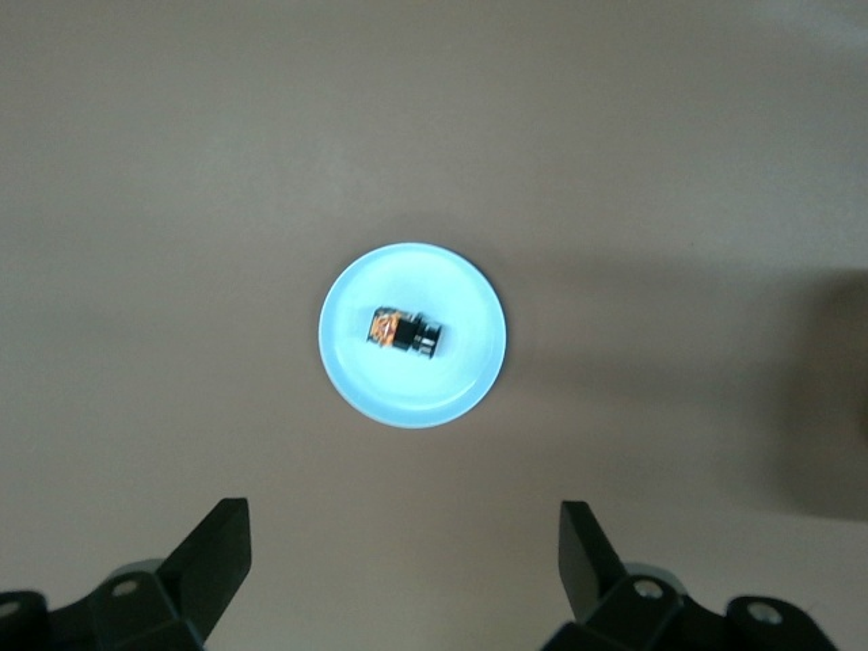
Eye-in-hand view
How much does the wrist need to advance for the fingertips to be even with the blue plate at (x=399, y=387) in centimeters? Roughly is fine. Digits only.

38

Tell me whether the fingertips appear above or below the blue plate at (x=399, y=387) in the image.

below

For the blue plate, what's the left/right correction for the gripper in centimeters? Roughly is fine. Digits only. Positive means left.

+3

